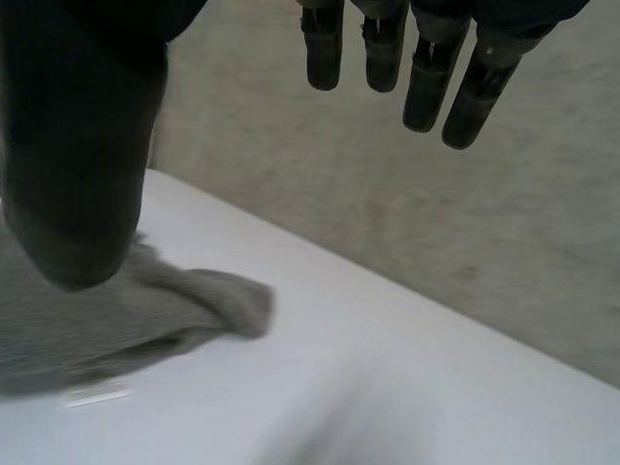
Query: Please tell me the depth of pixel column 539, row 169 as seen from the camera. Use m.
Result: 0.560 metres
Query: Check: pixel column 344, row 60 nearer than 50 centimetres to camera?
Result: No
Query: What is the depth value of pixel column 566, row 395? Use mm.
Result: 520 millimetres
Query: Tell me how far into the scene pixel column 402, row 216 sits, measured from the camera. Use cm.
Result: 67.1 centimetres
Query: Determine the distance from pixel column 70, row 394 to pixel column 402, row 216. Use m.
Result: 0.528 metres
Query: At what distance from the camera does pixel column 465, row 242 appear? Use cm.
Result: 62.7 centimetres
